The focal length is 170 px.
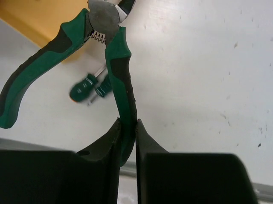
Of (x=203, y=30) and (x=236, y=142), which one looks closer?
(x=203, y=30)

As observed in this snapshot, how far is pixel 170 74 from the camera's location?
31.8cm

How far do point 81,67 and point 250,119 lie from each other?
0.352 meters

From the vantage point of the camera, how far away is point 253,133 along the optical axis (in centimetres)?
34.4

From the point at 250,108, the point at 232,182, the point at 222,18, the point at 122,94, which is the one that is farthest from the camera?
the point at 250,108

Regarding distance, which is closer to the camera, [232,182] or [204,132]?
[232,182]

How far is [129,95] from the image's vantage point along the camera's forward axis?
0.417 ft

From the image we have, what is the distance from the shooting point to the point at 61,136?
358mm

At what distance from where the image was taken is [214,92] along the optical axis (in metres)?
0.324

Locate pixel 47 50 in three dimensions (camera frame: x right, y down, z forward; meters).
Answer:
(-0.056, -0.034, 0.105)

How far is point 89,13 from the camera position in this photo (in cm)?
9.4

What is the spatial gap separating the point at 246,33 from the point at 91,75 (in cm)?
29.0

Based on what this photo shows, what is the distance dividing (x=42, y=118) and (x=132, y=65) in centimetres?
21.9

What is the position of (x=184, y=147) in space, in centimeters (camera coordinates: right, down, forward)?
(10.4, 9.2, 35.7)

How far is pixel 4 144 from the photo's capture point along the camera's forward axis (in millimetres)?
368

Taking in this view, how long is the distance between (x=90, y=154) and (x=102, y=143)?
0.058 feet

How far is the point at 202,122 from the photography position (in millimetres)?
341

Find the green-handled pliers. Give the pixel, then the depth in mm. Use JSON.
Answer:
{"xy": [115, 55], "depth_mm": 106}
